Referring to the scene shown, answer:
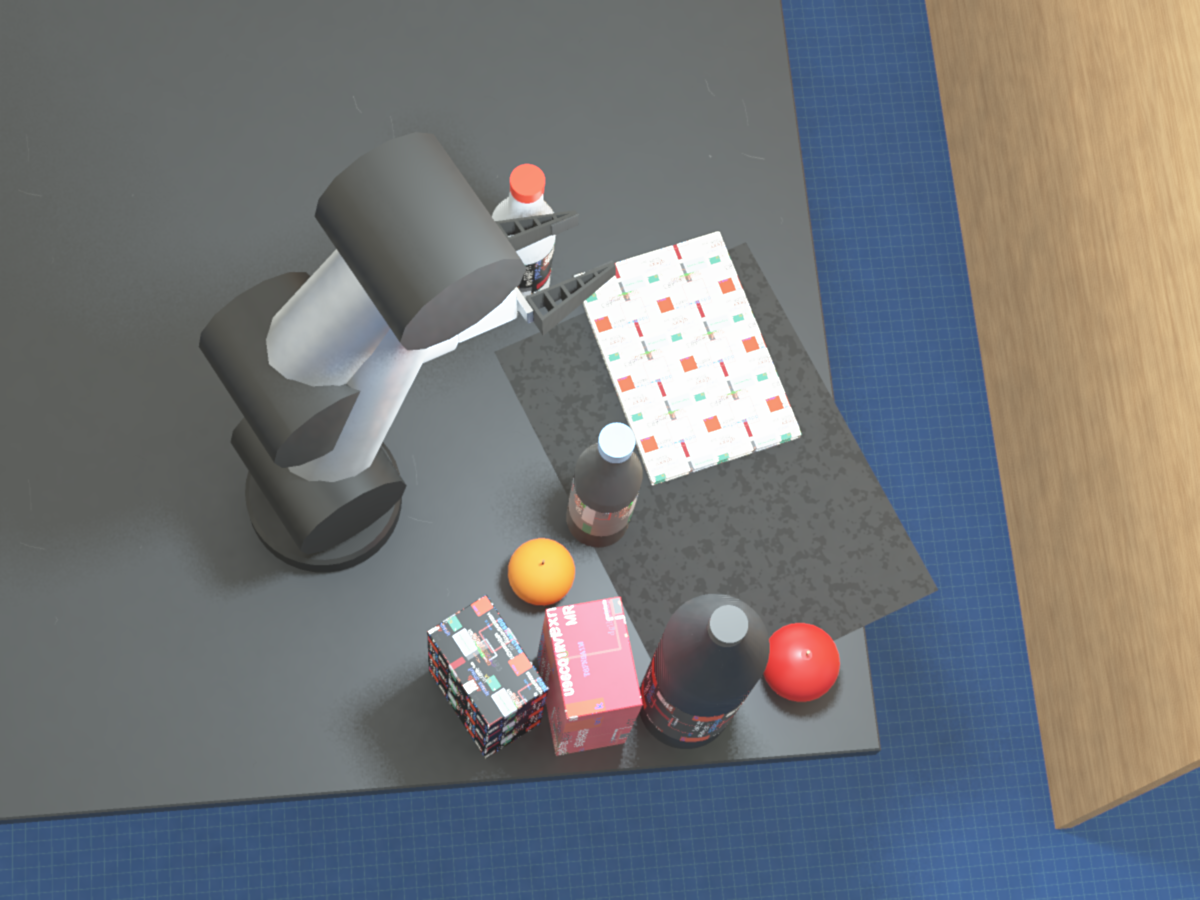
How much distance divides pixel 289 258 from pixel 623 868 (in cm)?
92.6

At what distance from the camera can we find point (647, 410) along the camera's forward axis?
1974 millimetres

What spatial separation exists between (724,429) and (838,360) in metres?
0.804

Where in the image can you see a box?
[486,676]

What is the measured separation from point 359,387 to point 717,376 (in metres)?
0.471

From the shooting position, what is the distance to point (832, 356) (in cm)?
274.7

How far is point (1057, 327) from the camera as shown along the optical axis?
243.6 centimetres

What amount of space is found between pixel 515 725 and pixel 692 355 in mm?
419

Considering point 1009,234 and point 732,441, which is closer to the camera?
point 732,441

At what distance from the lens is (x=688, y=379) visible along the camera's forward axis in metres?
1.987

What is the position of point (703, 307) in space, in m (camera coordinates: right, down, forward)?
(0.101, -0.139, 2.011)

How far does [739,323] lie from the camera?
200.9 centimetres

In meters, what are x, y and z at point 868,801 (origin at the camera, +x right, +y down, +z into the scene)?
(0.335, 0.438, 2.564)

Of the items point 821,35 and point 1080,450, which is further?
point 821,35

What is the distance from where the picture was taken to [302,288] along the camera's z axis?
1597 mm

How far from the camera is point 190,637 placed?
1.884 m

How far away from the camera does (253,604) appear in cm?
189.8

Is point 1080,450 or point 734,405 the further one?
point 1080,450
